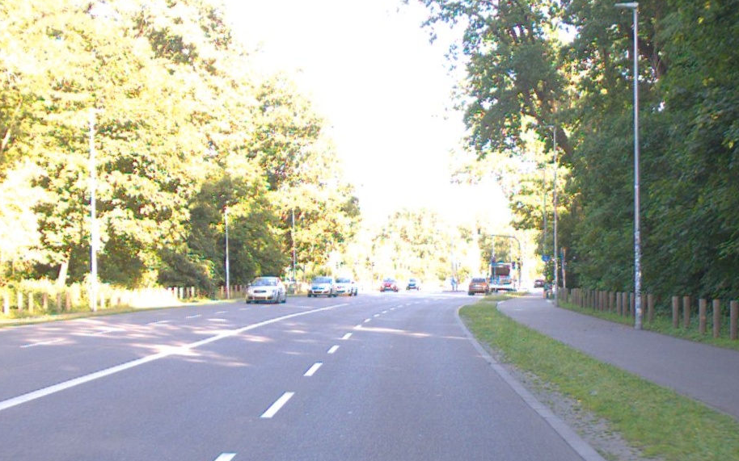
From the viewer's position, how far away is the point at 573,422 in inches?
569

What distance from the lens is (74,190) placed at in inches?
2444

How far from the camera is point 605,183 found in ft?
147

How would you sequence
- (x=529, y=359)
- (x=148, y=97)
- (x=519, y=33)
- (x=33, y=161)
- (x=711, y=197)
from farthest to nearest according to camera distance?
(x=519, y=33), (x=148, y=97), (x=33, y=161), (x=711, y=197), (x=529, y=359)

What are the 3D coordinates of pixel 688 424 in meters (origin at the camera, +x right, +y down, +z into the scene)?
(3.32, 1.92, 13.43)

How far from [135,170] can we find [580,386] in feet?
146

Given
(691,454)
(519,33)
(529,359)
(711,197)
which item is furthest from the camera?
(519,33)

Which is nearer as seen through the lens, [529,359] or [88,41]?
[529,359]

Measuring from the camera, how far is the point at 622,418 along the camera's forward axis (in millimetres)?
14388

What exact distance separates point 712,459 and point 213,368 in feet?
42.6

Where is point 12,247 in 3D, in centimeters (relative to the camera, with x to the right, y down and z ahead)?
(-1389, 63, 5123)

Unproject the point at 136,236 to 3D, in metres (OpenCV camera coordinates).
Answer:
(-10.82, 0.26, 60.92)

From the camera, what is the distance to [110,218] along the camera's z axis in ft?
203

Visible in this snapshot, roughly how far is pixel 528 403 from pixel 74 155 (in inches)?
1858

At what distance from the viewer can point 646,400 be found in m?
16.2

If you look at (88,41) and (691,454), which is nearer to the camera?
(691,454)

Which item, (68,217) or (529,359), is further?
(68,217)

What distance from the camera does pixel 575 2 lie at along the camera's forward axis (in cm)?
4860

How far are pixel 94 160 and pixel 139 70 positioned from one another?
666 centimetres

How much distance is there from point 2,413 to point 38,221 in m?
47.8

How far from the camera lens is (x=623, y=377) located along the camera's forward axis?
19886 millimetres

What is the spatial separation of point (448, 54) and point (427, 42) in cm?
200

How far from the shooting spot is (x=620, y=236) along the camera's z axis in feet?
140
